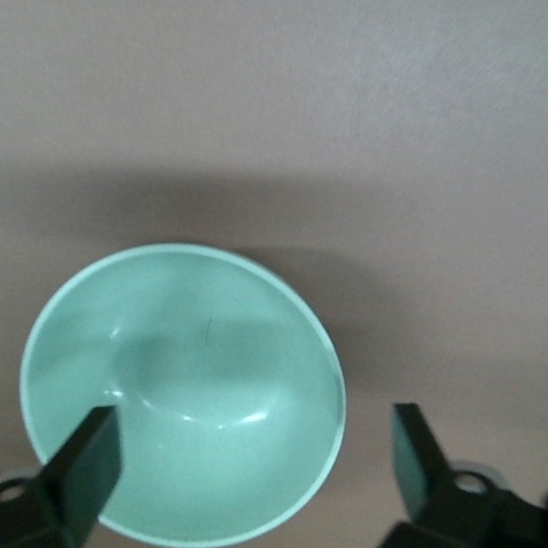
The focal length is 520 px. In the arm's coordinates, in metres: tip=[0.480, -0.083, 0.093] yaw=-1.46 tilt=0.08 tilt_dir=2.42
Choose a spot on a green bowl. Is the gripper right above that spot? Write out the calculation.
Green bowl: pixel (215, 363)
Spot straight below the gripper: (278, 325)
Error right in the image ~ -0.032 m
Error up in the image ~ -0.022 m
Image right, in the arm's axes = (cos(yaw), sin(yaw)) = (cos(-1.46), sin(-1.46)) = (0.111, -0.994)
Image up, in the arm's axes = (-sin(yaw), cos(yaw)) = (0.994, 0.111)
Move = error right * image right + error up * image up = -0.032 * (0.111, -0.994) + (-0.022) * (0.994, 0.111) = (-0.025, 0.029) m
Goal = tip + move = (0.480, -0.083) + (-0.025, 0.029) = (0.455, -0.054) m
Distance to move = sqrt((-0.025)**2 + 0.029**2) = 0.038 m
Lined up (within 0.02 m)? 0.038 >= 0.02, so no
